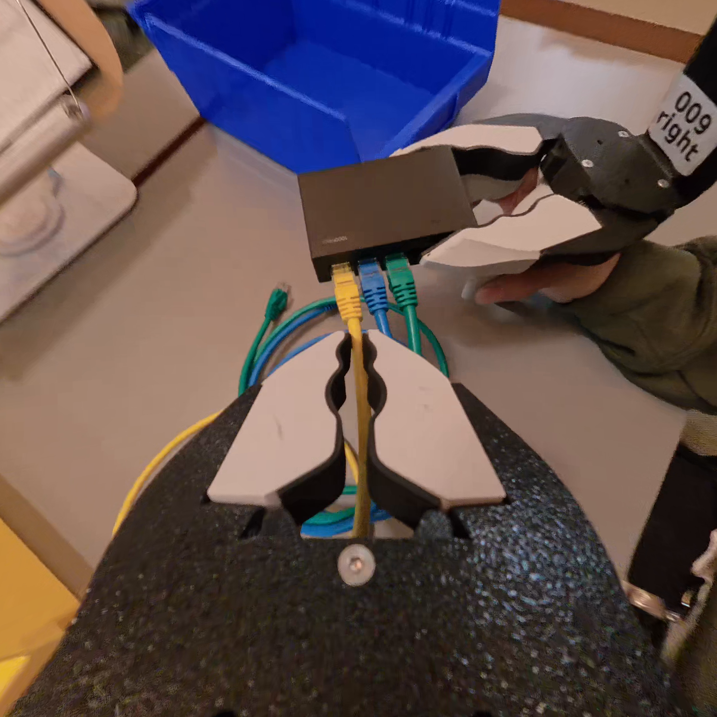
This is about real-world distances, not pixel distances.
what is distance between the point at (145, 210) and the point at (51, 139)
No need to be exact.
Answer:
approximately 4 inches
The point at (84, 320) and the point at (51, 139): which one is nearer to the camera?
Answer:
the point at (51, 139)
Where along the depth axis is the point at (167, 70), counting from the camera? No need to be exact.
Answer:
approximately 17 inches
Who's farther from the camera here, the point at (73, 541) or the point at (584, 664)?
Answer:
the point at (73, 541)
What distance separates the point at (30, 25) from the point at (584, 664)? No need to be exact.
Answer:
approximately 17 inches
what depth is the point at (30, 25) at
No need to be exact.
Answer:
approximately 9 inches
The point at (145, 210) is less than 6.6 inches from camera, true? (Y/N)
Answer:
N
